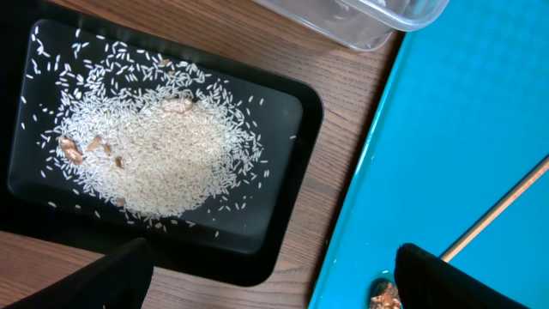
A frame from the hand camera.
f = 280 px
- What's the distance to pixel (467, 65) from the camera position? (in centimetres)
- ~26.2 cm.
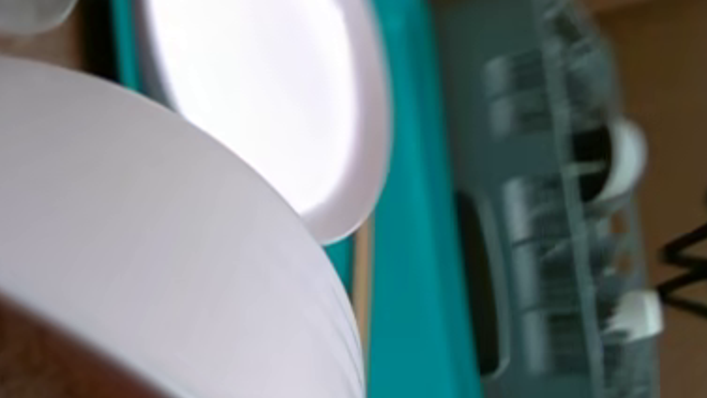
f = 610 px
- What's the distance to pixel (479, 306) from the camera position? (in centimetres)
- ~50.0 cm.
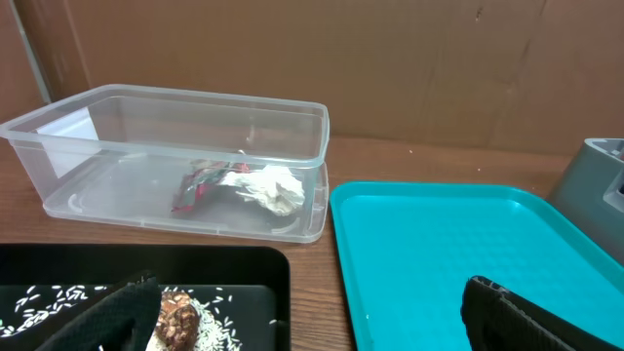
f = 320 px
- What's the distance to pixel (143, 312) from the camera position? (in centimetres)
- ~8.7 cm.
